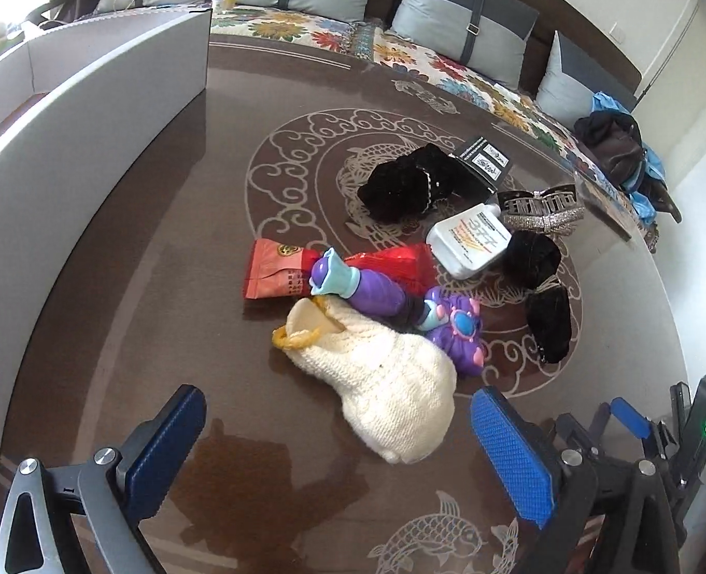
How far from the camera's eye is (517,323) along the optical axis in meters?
0.240

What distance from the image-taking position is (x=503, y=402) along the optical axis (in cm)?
9.7

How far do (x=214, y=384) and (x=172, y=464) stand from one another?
0.249 feet

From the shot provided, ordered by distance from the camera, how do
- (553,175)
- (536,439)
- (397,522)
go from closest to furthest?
(536,439)
(397,522)
(553,175)

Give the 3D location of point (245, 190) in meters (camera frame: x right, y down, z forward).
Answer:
(-0.080, -0.074, 0.223)

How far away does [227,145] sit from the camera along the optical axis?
9.59 inches

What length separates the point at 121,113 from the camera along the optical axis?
159mm

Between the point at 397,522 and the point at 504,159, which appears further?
the point at 504,159

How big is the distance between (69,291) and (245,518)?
0.171 m

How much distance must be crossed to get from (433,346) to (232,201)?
6.59 inches

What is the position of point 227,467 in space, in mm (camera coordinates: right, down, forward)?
(-61, 89, 132)

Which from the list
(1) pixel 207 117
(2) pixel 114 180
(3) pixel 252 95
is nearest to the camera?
(2) pixel 114 180

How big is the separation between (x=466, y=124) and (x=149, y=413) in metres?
0.510

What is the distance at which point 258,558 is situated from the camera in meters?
0.110

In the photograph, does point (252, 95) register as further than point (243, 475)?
Yes

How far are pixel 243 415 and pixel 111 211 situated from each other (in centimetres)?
17.3

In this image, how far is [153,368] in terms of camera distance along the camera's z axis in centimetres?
14.3

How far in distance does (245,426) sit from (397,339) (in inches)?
3.50

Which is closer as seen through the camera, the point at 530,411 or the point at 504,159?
the point at 530,411

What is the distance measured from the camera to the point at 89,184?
154 mm

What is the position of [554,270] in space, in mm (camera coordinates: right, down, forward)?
(169, -15, 229)

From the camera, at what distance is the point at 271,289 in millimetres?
168

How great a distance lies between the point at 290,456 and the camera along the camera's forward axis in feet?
0.474
